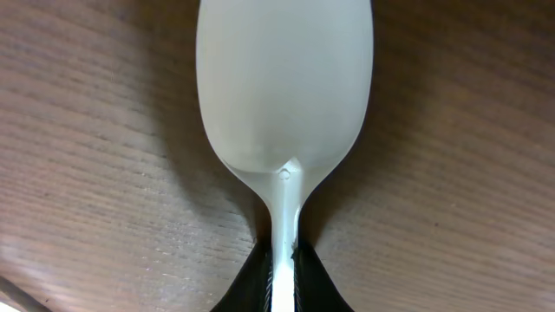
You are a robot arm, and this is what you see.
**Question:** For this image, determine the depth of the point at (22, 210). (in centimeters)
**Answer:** 8.9 centimeters

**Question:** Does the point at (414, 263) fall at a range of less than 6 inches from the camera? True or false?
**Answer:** True

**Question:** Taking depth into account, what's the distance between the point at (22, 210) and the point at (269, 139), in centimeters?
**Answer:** 8.4 centimeters

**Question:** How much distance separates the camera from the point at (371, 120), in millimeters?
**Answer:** 70 millimeters

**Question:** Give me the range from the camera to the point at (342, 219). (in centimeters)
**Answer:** 9.0 centimeters

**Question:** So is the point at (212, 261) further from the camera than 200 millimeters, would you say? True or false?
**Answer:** False

